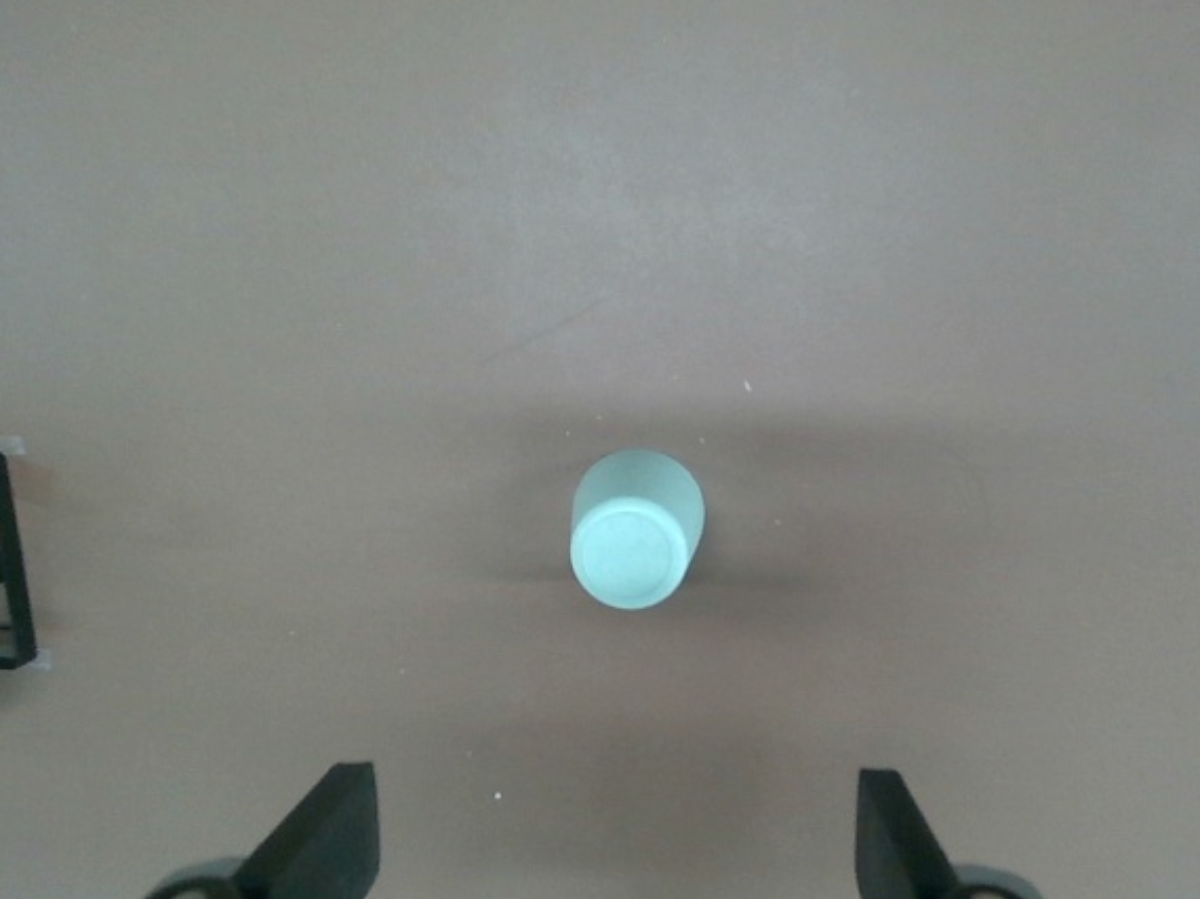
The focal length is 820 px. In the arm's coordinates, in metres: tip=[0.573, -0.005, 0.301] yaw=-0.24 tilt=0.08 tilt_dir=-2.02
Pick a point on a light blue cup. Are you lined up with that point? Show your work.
Light blue cup: pixel (638, 514)
Where the gripper would land: (659, 523)
Offset right in the picture ≈ -0.009 m
Offset up in the picture ≈ 0.005 m
Picture right, in the arm's axes = (cos(yaw), sin(yaw)) = (cos(-0.24), sin(-0.24)) = (0.971, -0.238)
Picture up, in the arm's axes = (-sin(yaw), cos(yaw)) = (0.238, 0.971)
Move = offset right × picture right + offset up × picture up = -0.009 × (0.971, -0.238) + 0.005 × (0.238, 0.971) = (-0.008, 0.007) m
Goal = tip + move = (0.573, -0.005) + (-0.008, 0.007) = (0.565, 0.002) m
Length of the move = √((-0.008)² + 0.007²) = 0.011 m
Lined up (within 0.02 m)? 0.011 < 0.02, so yes
